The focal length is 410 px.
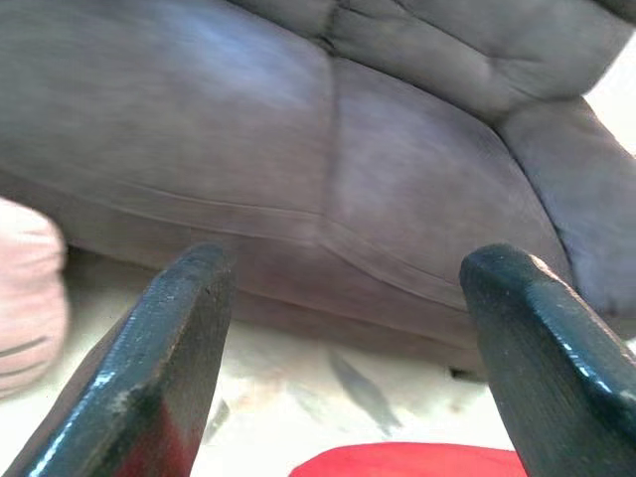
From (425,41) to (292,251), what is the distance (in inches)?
23.90

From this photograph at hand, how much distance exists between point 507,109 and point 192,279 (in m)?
1.05

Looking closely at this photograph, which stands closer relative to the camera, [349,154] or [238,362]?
[349,154]

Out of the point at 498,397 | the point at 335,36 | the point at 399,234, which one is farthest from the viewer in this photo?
the point at 335,36

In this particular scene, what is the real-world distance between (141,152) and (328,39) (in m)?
0.56

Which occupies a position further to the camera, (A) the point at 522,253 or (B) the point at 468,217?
(B) the point at 468,217

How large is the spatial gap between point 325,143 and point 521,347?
1.842ft

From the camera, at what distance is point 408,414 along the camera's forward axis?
89.8cm

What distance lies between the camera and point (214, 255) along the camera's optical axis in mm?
87

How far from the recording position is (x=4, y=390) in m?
0.60

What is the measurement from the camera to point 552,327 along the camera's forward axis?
64 millimetres

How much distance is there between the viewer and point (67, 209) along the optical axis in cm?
50.0

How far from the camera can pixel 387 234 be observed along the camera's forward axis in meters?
0.58

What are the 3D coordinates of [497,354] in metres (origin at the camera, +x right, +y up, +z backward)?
(0.036, -0.025, -0.083)

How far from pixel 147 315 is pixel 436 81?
966 millimetres

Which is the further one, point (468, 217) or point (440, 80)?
point (440, 80)

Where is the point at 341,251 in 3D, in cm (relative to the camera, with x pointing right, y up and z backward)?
(2.9, -2.4, -57.3)

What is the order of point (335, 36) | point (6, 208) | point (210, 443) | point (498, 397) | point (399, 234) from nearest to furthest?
point (498, 397), point (6, 208), point (399, 234), point (210, 443), point (335, 36)

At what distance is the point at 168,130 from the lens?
19.59 inches

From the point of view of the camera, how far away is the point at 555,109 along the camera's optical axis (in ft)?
3.11

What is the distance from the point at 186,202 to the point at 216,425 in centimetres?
44.1

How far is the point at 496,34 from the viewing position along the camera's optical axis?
2.895 ft

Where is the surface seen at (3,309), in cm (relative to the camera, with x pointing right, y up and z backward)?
(-39.3, -9.3, -49.5)
